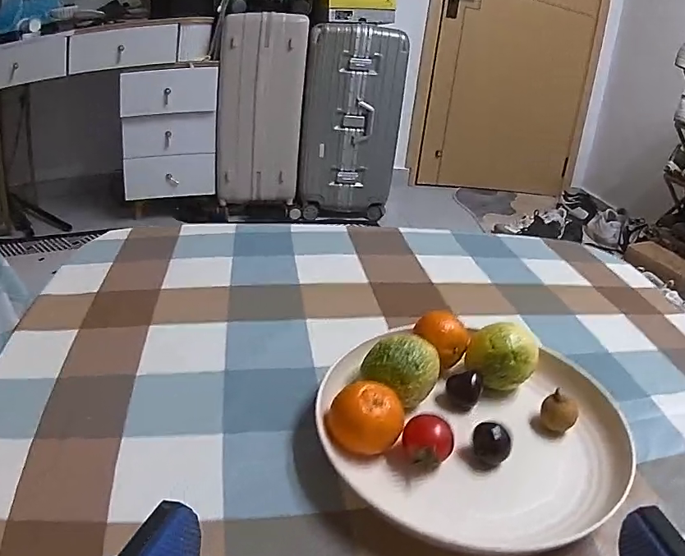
Q1. Range to pixel x=509, y=290 in cm?
A1. 62.7

Q2. Along the viewing direction, how far away is pixel x=44, y=552 in cm?
A2. 25.2

Q3. Depth to pixel x=8, y=445, please. In cm, please.
A3. 32.9

Q4. Estimate the true distance between pixel x=31, y=260 and pixel x=428, y=117. In cm, please.
A4. 236.6

Q5. Between pixel x=608, y=484 and pixel x=222, y=135, how far is it in cm?
A5. 204.2

Q6. how far is it pixel x=44, y=552 to pixel x=509, y=290
In cm, please.
A6. 58.1

Q7. From where this photo was taken, how far away is pixel x=608, y=484 in cm?
A7. 31.3

Q8. Tell me which of pixel x=428, y=117 and pixel x=222, y=135 is more distant from the lens.
A8. pixel x=428, y=117

